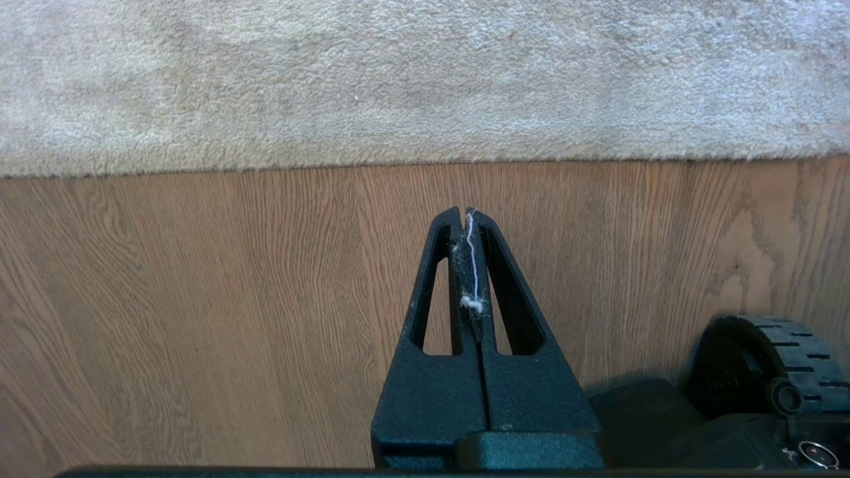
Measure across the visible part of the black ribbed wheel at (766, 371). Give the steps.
Actual span: about 9.1 cm
Opposite edges: (764, 317), (768, 412)
Span in pixels = sqrt((768 - 764)^2 + (412 - 317)^2) = 95 px
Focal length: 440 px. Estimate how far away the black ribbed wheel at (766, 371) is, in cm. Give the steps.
Distance = focal length * actual span / span in pixels = 440 * 9.1 / 95 = 42.1 cm
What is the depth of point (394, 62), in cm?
38.7
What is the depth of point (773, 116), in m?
0.378
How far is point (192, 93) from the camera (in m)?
0.406
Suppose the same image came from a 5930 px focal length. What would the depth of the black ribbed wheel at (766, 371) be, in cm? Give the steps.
Distance = focal length * actual span / span in pixels = 5930 * 9.1 / 95 = 568.0 cm
